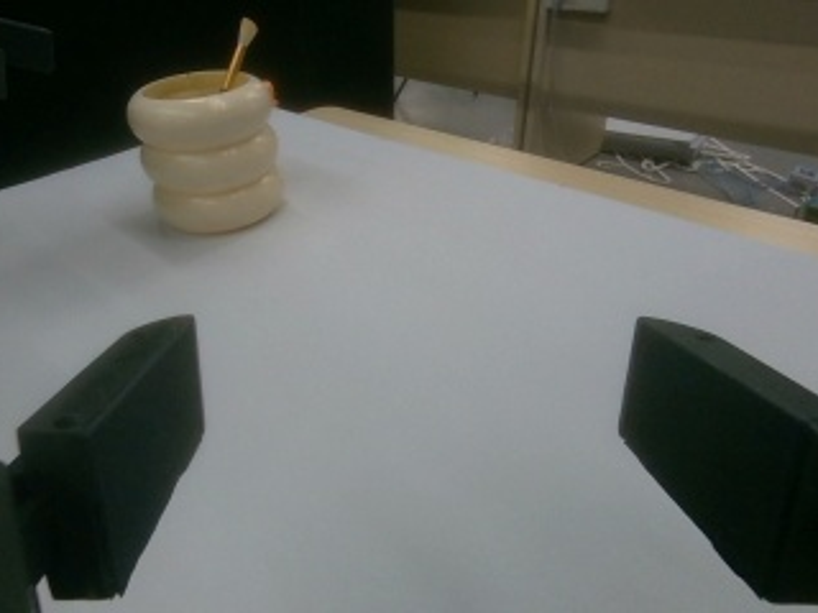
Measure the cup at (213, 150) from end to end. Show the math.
Real size ≈ 9.8 cm
Edges: (140, 159), (277, 144)
Size in pixels = √((277 − 140)² + (159 − 144)²) = 138 px
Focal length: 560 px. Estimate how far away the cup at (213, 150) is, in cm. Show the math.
Distance = focal length × real size ÷ size in pixels = 560 × 9.8 ÷ 138 = 39.8 cm
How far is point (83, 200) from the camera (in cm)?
47.9
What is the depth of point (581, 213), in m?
0.42
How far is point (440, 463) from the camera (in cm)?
24.0
